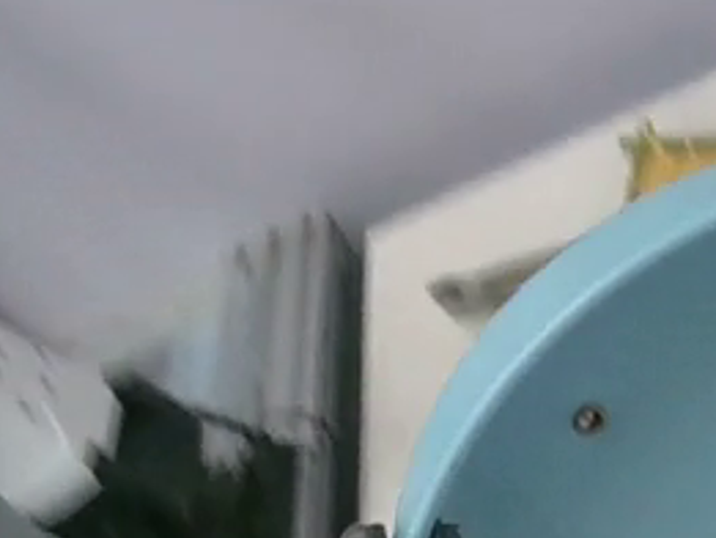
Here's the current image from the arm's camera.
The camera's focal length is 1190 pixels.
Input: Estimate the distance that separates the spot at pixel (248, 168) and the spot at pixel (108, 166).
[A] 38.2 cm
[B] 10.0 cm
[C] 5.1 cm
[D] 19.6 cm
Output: [B]
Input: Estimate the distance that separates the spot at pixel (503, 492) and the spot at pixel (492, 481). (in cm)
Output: 0.3 cm
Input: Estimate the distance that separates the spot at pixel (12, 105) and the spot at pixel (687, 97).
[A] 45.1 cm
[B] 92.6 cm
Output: [A]
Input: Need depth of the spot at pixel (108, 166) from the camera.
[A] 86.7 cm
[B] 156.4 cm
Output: [A]
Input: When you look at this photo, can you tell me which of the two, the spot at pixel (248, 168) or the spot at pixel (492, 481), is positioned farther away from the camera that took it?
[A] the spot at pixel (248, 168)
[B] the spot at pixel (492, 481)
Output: [A]
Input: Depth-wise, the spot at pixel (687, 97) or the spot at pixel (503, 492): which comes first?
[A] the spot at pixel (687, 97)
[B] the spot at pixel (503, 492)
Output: [B]
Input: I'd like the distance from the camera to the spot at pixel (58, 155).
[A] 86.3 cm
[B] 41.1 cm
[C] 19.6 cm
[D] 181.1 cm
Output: [A]
